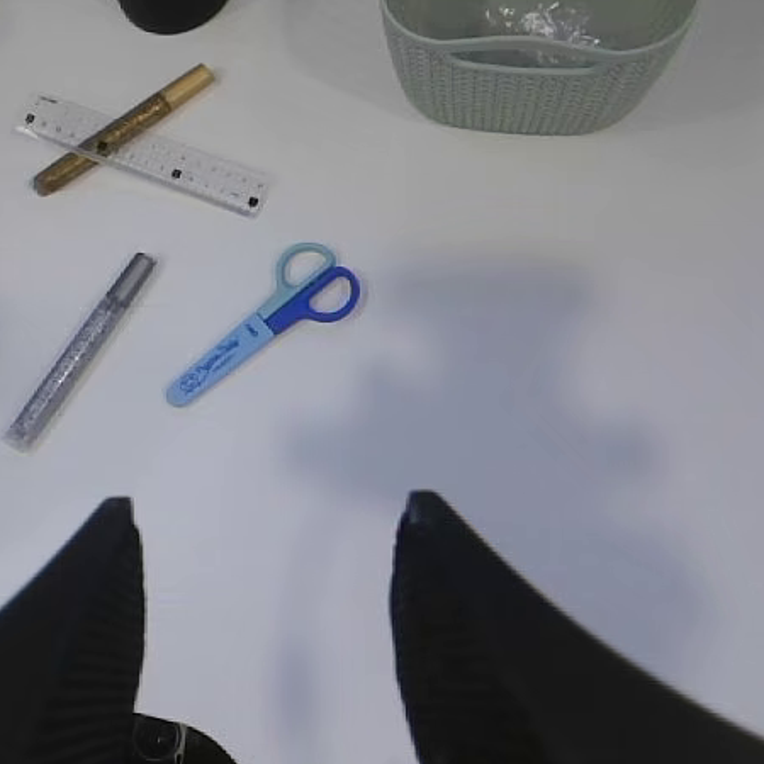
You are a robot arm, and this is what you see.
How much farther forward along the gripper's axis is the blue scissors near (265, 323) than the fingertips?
322 millimetres
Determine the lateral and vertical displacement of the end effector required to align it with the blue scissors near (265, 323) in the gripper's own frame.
7 millimetres to the right and 106 millimetres down
